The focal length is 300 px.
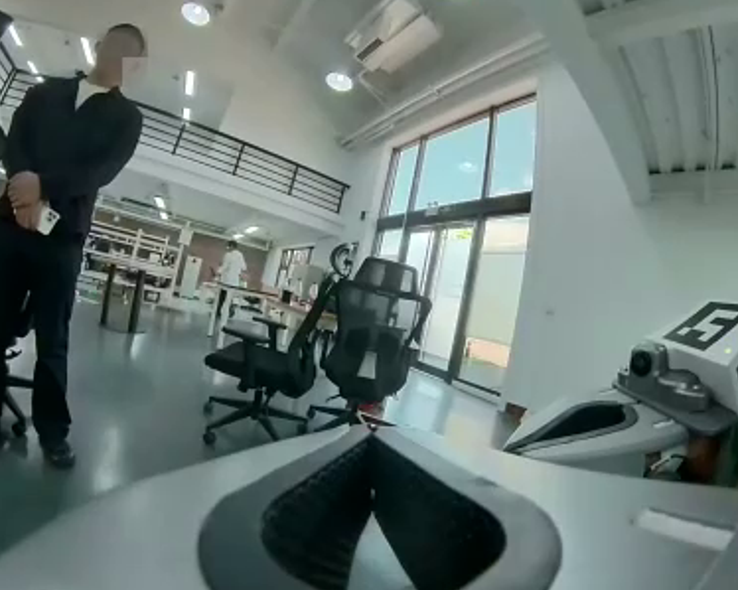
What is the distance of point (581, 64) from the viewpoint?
110.7 cm

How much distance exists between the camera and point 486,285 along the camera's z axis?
393.7 cm

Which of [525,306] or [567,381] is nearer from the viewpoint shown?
[567,381]

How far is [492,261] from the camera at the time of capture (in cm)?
392.9

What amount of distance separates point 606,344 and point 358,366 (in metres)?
2.372

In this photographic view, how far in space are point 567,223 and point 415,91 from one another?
379.2 cm

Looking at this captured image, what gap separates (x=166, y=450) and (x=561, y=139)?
446.5 centimetres

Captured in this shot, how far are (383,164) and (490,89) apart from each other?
108.87 inches

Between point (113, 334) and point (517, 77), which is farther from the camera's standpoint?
point (517, 77)

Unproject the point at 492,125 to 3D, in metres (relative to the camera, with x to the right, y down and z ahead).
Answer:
(1.960, -2.684, 4.125)

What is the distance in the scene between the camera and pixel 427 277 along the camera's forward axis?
483.9 centimetres

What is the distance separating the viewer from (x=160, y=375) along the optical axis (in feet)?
6.373

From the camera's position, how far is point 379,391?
164.0cm

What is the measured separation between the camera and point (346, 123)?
635.8cm

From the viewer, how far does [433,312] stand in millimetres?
4601

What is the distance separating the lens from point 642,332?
208.0cm

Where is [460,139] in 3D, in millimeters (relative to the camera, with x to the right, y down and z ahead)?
(1618, -2739, 4740)

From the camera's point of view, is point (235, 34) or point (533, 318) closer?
point (533, 318)

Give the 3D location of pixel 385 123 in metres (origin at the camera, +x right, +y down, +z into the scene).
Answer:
(0.343, -3.487, 5.513)

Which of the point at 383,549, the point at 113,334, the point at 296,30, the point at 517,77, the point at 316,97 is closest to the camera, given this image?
the point at 383,549

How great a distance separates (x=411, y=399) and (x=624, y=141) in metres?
2.896

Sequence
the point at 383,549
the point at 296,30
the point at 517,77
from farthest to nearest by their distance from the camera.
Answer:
1. the point at 296,30
2. the point at 517,77
3. the point at 383,549

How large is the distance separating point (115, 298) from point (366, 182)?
5.384 metres
